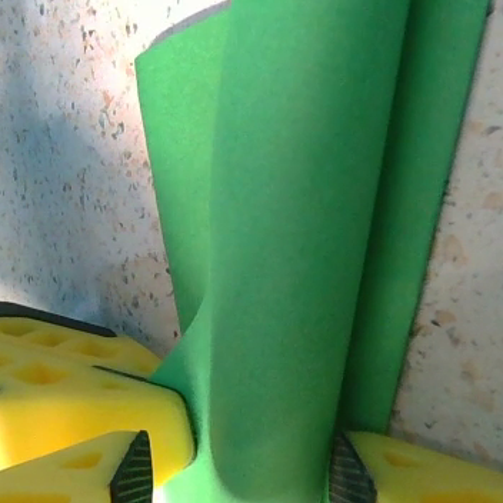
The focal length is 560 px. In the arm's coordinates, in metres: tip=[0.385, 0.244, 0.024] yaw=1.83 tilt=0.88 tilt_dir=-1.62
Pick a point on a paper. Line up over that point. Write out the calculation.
Paper: pixel (317, 187)
Where the gripper would land: (241, 459)
Error right in the picture ~ 0.014 m
Error up in the picture ~ 0.046 m
Picture right, in the arm's axes = (cos(yaw), sin(yaw)) = (cos(1.83), sin(1.83)) = (-0.256, 0.967)
Picture up, in the arm's axes = (-sin(yaw), cos(yaw)) = (-0.967, -0.256)
Move = error right * picture right + error up * picture up = 0.014 * (-0.256, 0.967) + 0.046 * (-0.967, -0.256) = (-0.048, 0.002) m
Target = tip + move = (0.385, 0.244) + (-0.048, 0.002) = (0.337, 0.246) m
Distance to move = sqrt((-0.048)**2 + 0.002**2) = 0.048 m
Lined up to begin with (within 0.02 m)? 0.048 >= 0.02, so no
